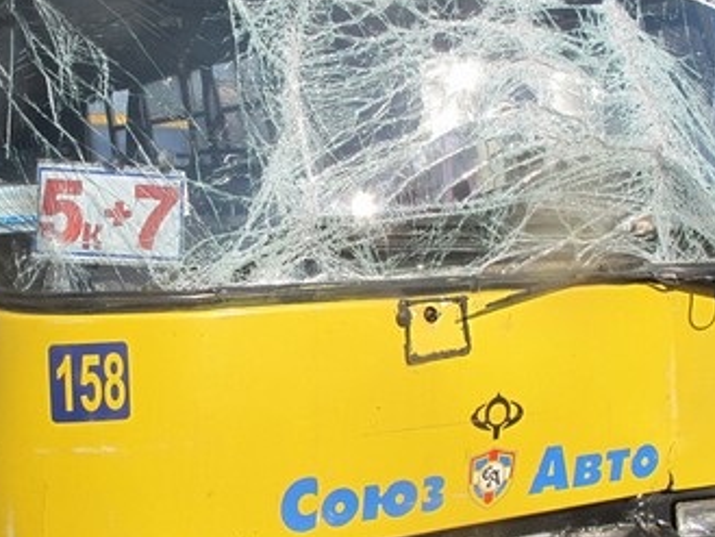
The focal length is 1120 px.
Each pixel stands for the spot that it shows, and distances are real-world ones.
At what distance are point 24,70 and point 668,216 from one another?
178 cm

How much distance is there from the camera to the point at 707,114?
342 cm

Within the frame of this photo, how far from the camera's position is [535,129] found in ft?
10.2

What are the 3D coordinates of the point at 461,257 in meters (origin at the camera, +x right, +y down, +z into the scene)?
(0.26, -0.03, 2.87)

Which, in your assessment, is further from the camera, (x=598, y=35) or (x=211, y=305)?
(x=598, y=35)

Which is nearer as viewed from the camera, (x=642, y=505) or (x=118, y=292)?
(x=118, y=292)

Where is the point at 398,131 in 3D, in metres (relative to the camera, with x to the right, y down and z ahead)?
(0.10, -0.35, 2.89)

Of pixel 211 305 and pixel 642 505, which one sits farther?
pixel 642 505

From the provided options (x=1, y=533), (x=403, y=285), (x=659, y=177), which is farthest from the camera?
(x=659, y=177)

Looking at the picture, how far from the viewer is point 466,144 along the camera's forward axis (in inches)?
117

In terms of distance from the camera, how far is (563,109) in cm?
316

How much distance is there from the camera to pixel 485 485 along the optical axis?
2.78m

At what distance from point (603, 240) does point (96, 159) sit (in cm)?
137

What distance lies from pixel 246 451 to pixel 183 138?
76cm

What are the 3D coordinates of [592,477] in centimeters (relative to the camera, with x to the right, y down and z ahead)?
(61, 54, 295)

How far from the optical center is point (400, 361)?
8.70 feet

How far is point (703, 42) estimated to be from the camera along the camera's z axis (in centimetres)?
349

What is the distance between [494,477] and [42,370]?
1.15 metres

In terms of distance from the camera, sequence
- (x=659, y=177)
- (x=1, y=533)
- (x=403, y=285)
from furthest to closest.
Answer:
(x=659, y=177)
(x=403, y=285)
(x=1, y=533)

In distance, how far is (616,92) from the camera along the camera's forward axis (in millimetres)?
3264

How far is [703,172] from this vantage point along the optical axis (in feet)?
10.9

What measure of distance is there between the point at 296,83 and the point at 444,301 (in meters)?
0.65

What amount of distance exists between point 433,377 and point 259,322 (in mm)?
465
